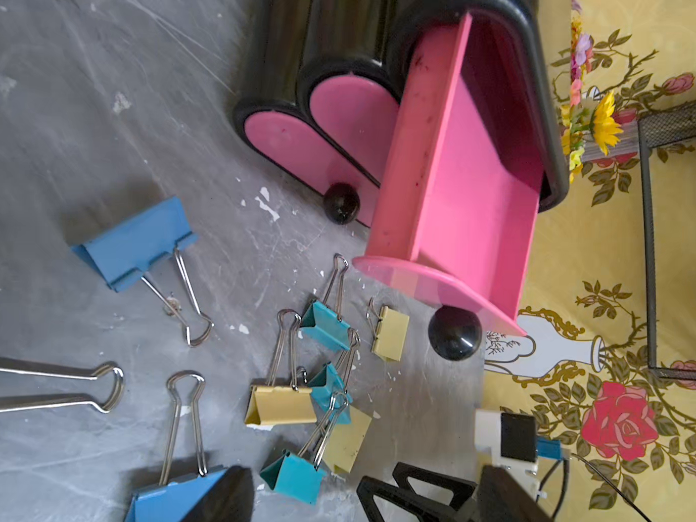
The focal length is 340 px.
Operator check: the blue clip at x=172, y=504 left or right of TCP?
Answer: left
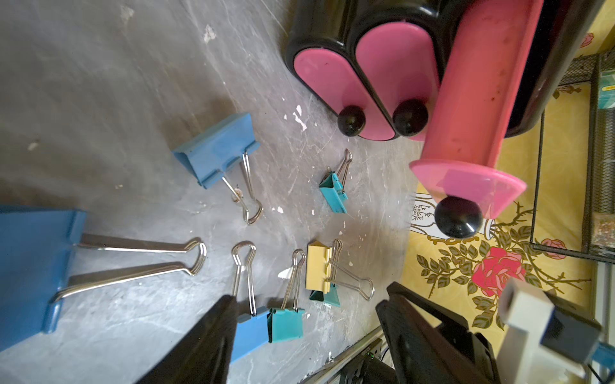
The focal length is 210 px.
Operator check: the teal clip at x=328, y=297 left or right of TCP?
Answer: right
